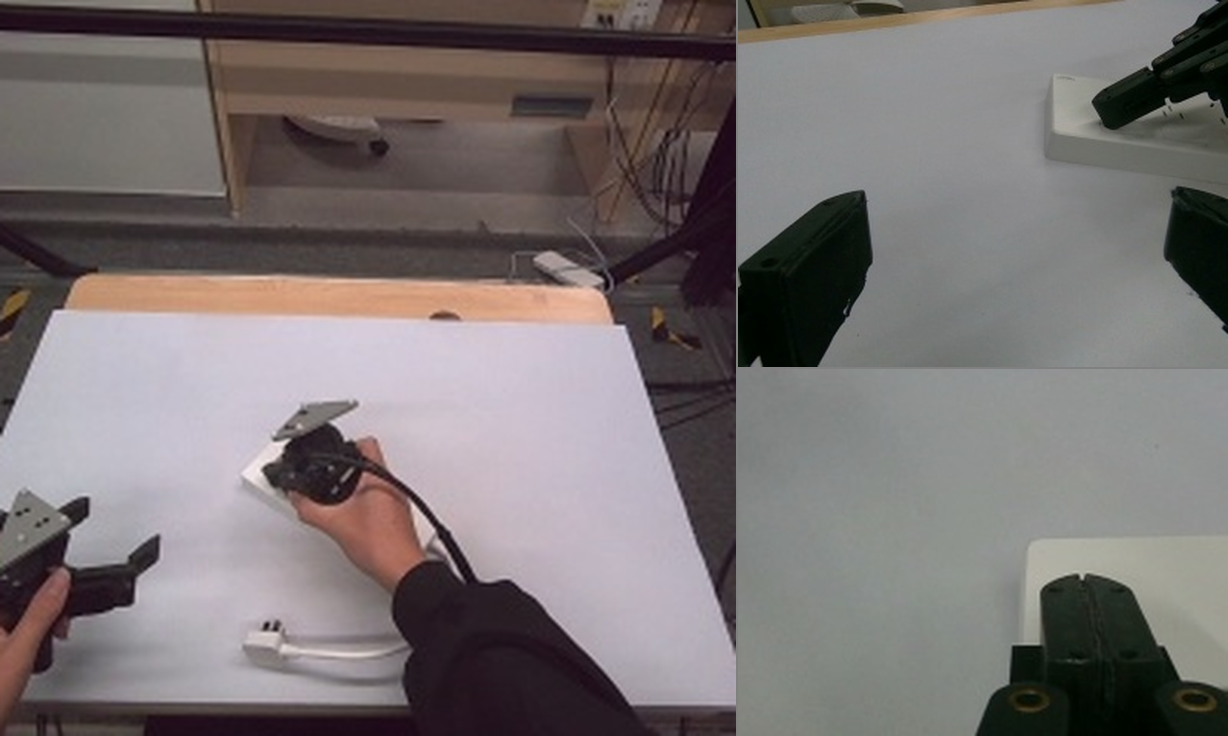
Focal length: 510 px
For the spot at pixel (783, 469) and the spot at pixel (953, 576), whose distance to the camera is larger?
spot at pixel (783, 469)
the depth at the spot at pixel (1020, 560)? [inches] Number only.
6.2
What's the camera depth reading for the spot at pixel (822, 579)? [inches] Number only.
6.5
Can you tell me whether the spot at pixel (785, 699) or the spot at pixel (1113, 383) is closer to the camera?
spot at pixel (785, 699)
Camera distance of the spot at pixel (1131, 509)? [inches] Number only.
6.3
